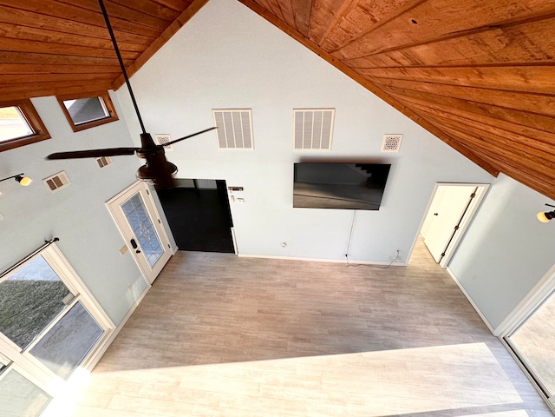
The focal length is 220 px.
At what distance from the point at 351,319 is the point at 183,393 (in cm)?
265

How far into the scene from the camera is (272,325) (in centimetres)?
361

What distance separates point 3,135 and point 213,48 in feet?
8.15

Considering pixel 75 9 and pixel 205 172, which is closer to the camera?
pixel 75 9

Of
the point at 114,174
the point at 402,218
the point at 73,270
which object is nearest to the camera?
the point at 73,270

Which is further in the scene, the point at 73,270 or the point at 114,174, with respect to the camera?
the point at 114,174

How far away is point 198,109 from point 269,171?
1.45 metres

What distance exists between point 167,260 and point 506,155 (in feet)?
18.3

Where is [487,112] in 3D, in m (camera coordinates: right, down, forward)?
(1.22, -0.56, 1.28)

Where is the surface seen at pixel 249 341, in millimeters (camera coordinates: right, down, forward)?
(-434, 2049, 3398)

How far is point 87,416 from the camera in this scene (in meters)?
2.68

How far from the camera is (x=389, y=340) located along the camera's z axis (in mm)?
3377

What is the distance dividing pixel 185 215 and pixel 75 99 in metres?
2.90

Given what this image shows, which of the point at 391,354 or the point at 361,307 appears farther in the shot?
the point at 361,307

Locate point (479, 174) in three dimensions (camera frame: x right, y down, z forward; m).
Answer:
(3.27, -0.55, 3.56)

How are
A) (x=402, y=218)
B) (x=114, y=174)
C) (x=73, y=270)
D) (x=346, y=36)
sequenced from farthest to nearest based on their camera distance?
1. (x=402, y=218)
2. (x=114, y=174)
3. (x=73, y=270)
4. (x=346, y=36)

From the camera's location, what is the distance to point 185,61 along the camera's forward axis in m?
3.06

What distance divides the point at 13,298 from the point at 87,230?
260 cm

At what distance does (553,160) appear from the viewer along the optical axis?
4.64 ft

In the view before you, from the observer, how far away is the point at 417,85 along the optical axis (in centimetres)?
167

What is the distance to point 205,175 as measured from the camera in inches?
158

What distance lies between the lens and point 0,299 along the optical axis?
12.8 ft

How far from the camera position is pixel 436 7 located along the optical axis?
73 centimetres
